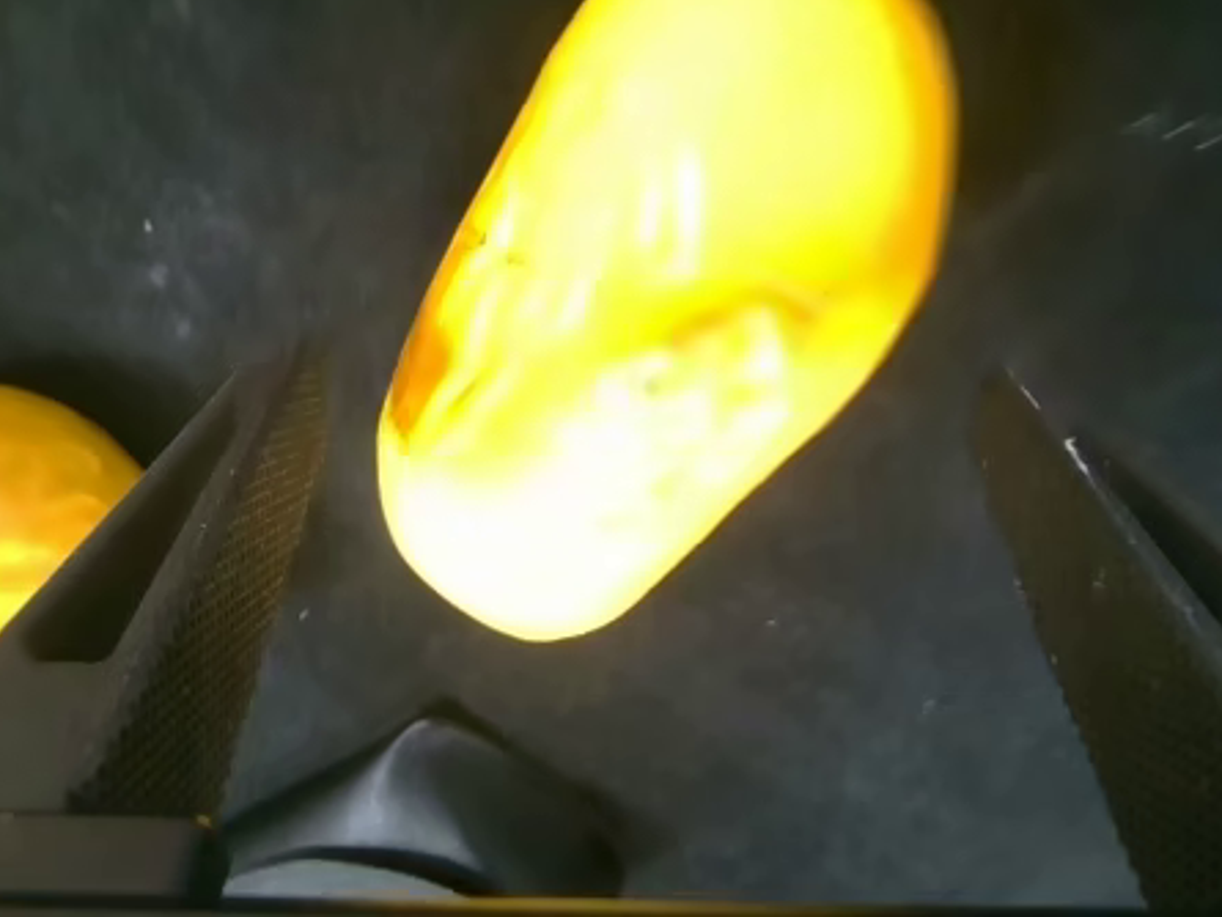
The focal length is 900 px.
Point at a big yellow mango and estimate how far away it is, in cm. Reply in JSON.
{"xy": [679, 284], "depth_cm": 10.2}
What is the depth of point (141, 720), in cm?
7.2
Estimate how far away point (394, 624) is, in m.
0.207
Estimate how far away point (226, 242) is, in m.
0.159
